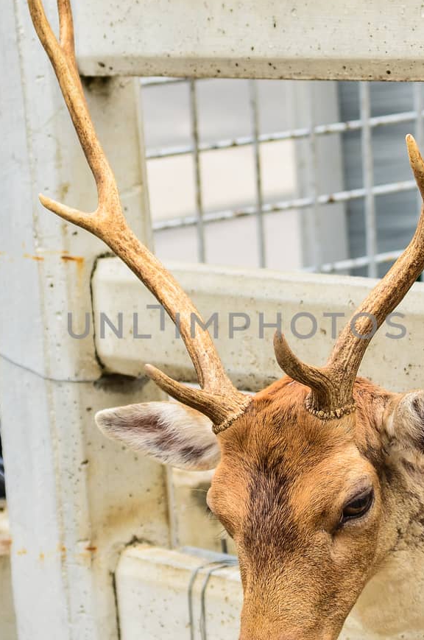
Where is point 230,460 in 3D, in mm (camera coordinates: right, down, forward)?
(33, 248, 2775)

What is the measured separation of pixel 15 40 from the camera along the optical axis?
137 inches

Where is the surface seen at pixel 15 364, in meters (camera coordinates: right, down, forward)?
(-0.46, 0.10, 3.65)

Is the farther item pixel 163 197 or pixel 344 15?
pixel 163 197

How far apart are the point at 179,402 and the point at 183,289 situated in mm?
485

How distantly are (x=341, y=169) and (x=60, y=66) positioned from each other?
127 inches

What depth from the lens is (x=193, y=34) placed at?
3187mm

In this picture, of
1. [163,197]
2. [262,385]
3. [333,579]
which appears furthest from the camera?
[163,197]

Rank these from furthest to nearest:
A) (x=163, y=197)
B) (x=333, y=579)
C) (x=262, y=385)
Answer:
(x=163, y=197) → (x=262, y=385) → (x=333, y=579)

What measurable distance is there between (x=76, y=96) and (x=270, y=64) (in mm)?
413

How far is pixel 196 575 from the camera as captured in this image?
11.2 ft

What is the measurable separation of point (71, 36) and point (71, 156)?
11.4 inches

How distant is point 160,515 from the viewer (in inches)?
145

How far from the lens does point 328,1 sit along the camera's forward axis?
294 cm

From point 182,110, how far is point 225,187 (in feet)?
10.8

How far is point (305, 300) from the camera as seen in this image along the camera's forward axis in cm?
306

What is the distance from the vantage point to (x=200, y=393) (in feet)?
9.00

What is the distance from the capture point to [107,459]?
3562 mm

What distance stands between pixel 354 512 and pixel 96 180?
878mm

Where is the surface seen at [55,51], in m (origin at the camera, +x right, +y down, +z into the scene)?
(-0.32, -0.54, 3.20)

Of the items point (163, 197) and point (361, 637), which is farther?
point (163, 197)

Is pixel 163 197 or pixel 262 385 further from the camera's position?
pixel 163 197

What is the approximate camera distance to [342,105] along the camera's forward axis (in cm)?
635
